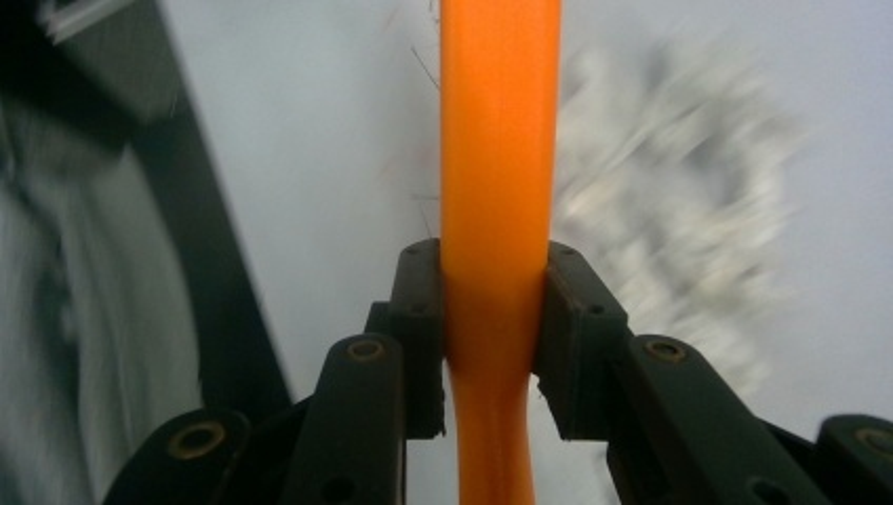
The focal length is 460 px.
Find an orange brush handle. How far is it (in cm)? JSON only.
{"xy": [498, 32], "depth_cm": 7.8}
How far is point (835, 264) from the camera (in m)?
0.200
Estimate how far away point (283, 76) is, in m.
0.252
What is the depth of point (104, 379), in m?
0.250
